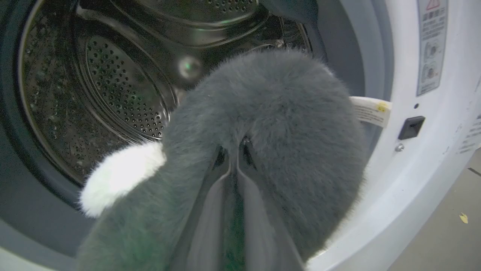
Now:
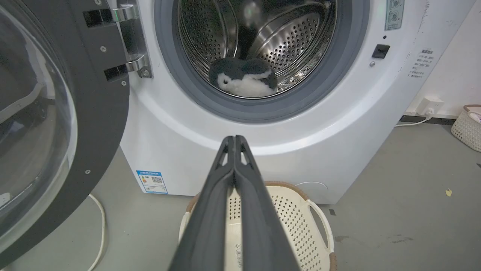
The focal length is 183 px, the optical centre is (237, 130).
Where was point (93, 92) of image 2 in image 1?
out of view
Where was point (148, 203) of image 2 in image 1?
out of view
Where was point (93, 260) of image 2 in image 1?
out of view
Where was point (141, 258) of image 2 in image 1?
out of view
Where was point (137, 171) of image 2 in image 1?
out of view
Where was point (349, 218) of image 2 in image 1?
out of view
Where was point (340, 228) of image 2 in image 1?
out of view
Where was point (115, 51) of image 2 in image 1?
out of view
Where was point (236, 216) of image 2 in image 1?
out of view
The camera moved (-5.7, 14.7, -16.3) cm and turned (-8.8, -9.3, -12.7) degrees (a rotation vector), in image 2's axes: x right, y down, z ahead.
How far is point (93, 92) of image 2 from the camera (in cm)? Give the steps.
Same point in image 1: out of view, so can't triangulate
Depth by eye ≈ 25.6 cm
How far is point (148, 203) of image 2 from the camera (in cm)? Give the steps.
Same point in image 1: out of view, so can't triangulate
Depth by eye ≈ 57.6 cm
